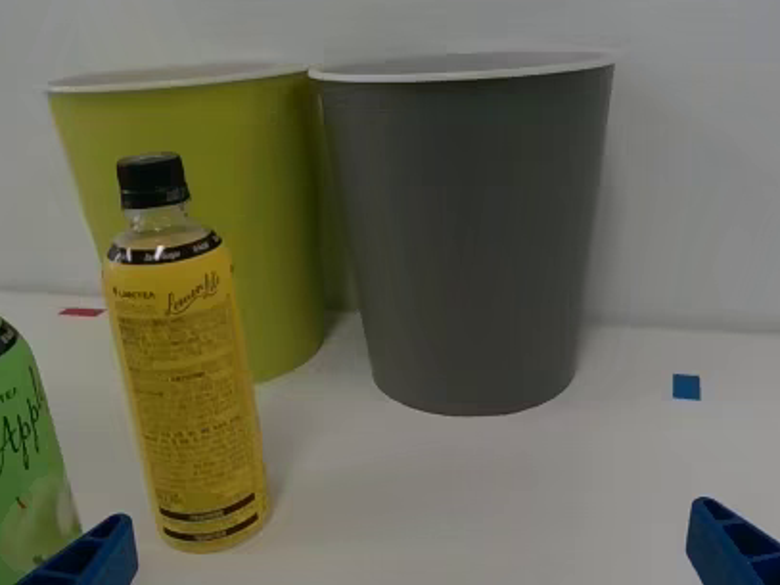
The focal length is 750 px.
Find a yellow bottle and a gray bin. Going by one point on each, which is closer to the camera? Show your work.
Yellow bottle: at (171, 302), depth ~ 34.6 cm
Gray bin: at (468, 217), depth ~ 45.2 cm
Comparison: 34.6 < 45.2
Answer: yellow bottle
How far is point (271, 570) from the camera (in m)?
0.386
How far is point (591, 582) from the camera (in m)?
0.367
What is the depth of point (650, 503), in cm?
41.8
